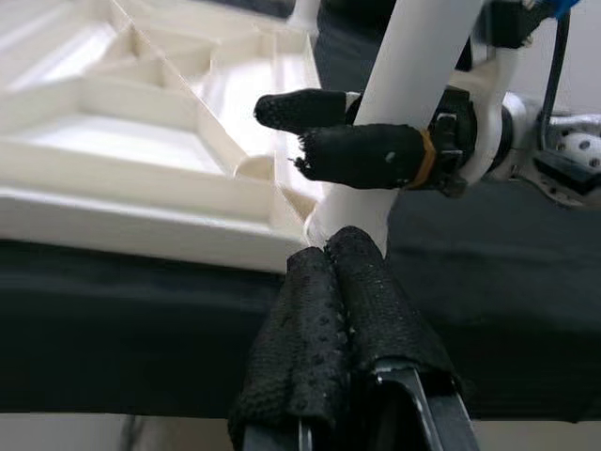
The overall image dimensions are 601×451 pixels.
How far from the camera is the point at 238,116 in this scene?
343mm

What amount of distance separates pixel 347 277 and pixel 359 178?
9.8 centimetres

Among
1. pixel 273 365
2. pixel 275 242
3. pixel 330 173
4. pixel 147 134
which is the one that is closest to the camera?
pixel 273 365

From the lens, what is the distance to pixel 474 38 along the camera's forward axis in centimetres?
17.7

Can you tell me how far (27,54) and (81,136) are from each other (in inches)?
5.06

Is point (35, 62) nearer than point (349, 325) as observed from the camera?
No

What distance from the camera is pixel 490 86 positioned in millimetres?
197

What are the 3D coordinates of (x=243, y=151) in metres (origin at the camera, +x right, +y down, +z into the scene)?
(-0.039, -0.048, 0.251)

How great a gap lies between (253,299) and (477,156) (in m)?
0.151

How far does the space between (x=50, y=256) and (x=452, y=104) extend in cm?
22.3

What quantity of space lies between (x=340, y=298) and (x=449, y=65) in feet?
0.455

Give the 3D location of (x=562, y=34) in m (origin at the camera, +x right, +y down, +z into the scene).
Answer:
(0.127, -0.093, 0.187)

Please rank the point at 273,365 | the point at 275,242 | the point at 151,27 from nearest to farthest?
the point at 273,365
the point at 275,242
the point at 151,27

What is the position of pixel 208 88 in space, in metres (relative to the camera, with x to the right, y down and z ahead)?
(-0.090, -0.129, 0.363)

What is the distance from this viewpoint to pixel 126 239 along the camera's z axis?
0.633 feet

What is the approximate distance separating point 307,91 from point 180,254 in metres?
0.116

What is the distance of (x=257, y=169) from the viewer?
243mm

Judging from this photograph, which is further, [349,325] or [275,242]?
[275,242]

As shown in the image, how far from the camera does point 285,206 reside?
0.725ft

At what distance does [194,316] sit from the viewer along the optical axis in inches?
7.91

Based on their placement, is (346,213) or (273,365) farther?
(346,213)

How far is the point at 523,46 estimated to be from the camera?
0.178 meters

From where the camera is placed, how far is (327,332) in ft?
0.198
